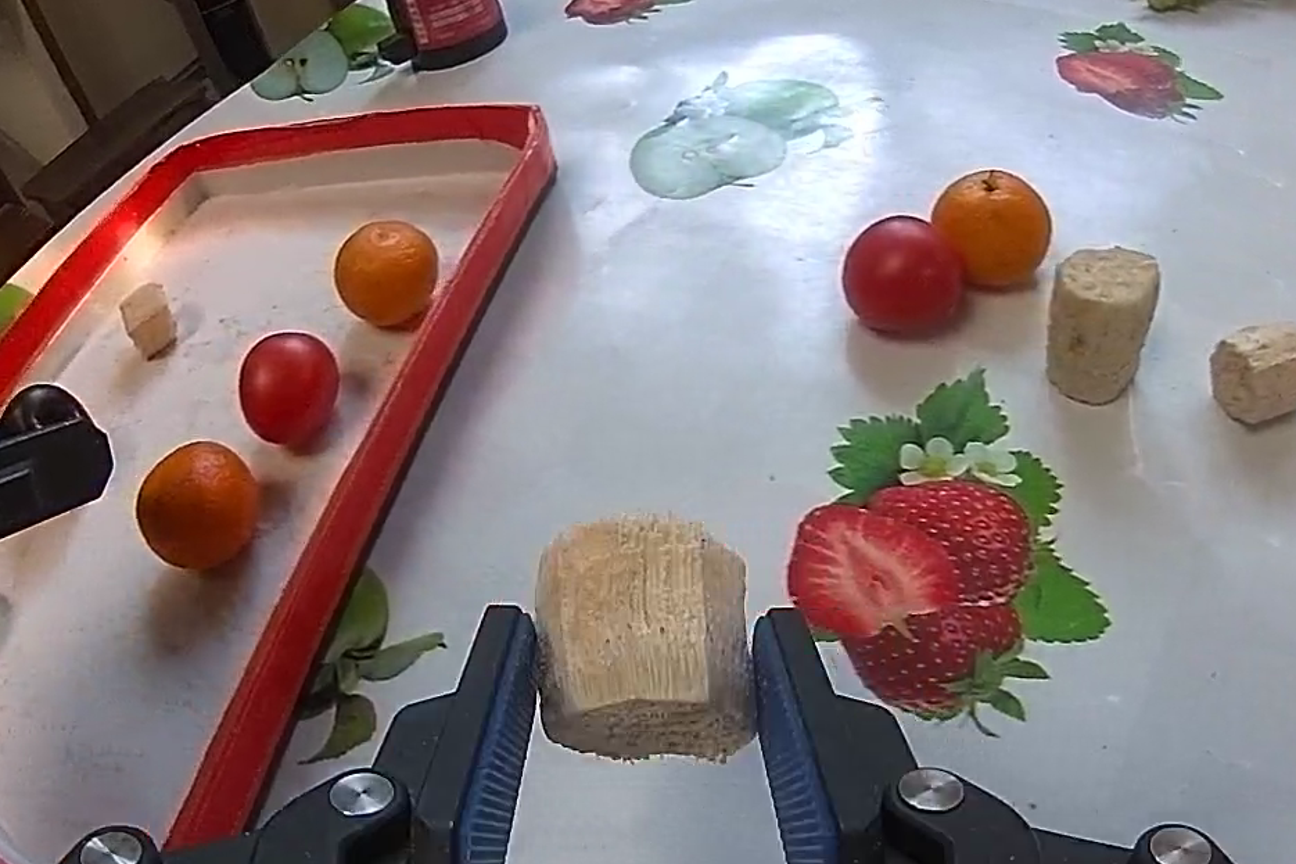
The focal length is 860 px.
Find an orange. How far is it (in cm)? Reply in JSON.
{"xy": [988, 217], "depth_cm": 21.8}
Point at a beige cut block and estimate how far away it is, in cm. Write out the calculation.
Pixel: (642, 605)
Endpoints: (636, 518), (648, 755)
Apparent size = √((648 − 636)² + (755 − 518)²) = 237 px
Real size ≈ 3.4 cm
Distance from the camera = focal length × real size / apparent size = 860 × 3.4 / 237 = 12.3 cm
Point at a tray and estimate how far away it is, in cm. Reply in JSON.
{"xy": [111, 699], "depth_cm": 19.4}
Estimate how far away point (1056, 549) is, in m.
0.18
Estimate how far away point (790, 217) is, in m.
0.28
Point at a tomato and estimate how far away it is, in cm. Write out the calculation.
Pixel: (904, 266)
Endpoints: (903, 215), (903, 333)
Apparent size = 333 − 215 = 118 px
Real size ≈ 3.2 cm
Distance from the camera = focal length × real size / apparent size = 860 × 3.2 / 118 = 23.3 cm
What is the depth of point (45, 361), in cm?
29.5
